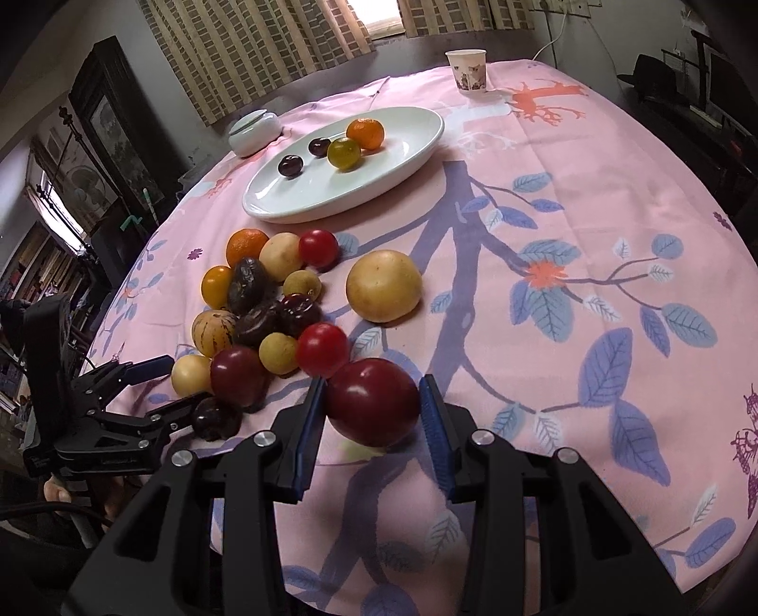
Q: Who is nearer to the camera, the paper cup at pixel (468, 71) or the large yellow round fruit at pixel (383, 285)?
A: The large yellow round fruit is closest.
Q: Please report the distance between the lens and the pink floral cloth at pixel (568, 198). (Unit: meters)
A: Estimated at 0.183 meters.
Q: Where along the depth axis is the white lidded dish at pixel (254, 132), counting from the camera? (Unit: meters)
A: Roughly 0.541 meters from the viewpoint.
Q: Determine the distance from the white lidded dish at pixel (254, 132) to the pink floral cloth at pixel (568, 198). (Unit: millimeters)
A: My estimate is 647 millimeters.
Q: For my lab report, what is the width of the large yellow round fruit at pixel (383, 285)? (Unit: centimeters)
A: Something like 4.5 centimeters.
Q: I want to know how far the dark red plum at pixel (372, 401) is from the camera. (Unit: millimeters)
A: Close to 105 millimeters.
